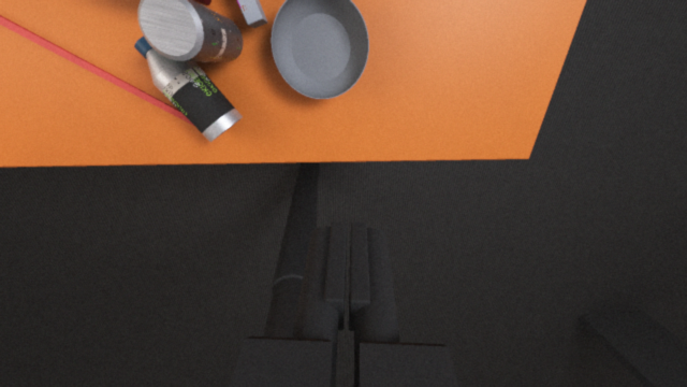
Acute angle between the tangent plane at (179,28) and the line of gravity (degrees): 90
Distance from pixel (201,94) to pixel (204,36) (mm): 106
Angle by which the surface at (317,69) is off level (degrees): 0
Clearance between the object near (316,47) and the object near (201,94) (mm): 83
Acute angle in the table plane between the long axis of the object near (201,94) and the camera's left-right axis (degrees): 56
